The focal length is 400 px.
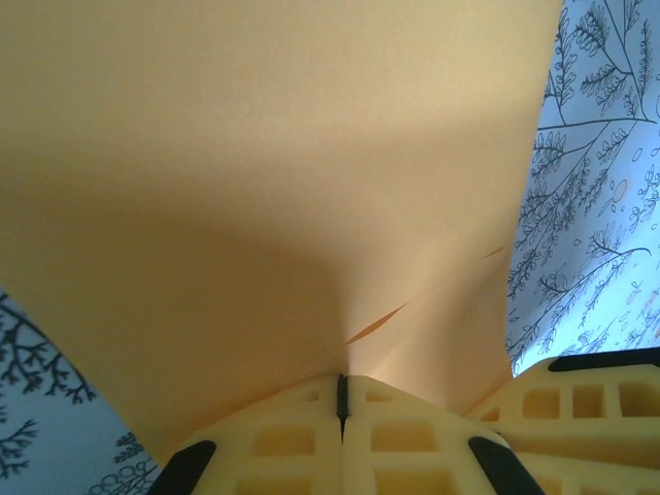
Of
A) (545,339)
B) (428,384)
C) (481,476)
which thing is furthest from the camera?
(545,339)

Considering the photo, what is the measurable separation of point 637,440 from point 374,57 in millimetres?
102

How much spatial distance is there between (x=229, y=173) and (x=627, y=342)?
0.271 m

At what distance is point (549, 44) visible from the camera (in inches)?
3.68

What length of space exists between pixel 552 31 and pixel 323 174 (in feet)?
0.222

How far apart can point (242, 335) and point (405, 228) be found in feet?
0.133

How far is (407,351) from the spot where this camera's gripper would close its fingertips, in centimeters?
2.2

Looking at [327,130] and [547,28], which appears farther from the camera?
[547,28]

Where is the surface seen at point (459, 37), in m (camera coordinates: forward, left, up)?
(0.076, -0.024, 0.040)

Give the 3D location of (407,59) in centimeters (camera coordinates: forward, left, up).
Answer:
(7.1, -1.3, 3.4)

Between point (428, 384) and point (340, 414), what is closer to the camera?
point (340, 414)

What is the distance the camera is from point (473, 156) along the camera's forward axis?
9.1 centimetres

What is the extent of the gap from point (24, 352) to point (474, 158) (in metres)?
0.090

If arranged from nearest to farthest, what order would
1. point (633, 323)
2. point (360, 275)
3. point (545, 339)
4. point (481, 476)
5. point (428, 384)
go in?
1. point (481, 476)
2. point (360, 275)
3. point (428, 384)
4. point (545, 339)
5. point (633, 323)

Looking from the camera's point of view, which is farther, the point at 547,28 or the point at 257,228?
the point at 547,28

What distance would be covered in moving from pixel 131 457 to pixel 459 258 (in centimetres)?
8.3

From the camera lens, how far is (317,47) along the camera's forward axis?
61mm

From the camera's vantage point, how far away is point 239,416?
7.1 cm

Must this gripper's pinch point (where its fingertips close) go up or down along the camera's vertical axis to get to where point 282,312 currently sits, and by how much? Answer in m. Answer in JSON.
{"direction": "up", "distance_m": 0.022}

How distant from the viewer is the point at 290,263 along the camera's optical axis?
2.89 inches

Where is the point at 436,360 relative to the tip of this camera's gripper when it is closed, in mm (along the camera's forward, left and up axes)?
(21, -28, 2)

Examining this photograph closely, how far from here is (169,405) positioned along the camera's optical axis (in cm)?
6.9

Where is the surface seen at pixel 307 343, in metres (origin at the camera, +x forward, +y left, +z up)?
(0.083, 0.005, -0.020)

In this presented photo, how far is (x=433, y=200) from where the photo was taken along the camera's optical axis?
8.9 cm

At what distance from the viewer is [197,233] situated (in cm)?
6.1

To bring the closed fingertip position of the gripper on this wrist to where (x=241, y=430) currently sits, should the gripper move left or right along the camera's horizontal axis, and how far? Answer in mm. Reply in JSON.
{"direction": "left", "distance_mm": 17}

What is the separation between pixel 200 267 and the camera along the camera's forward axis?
0.064 m
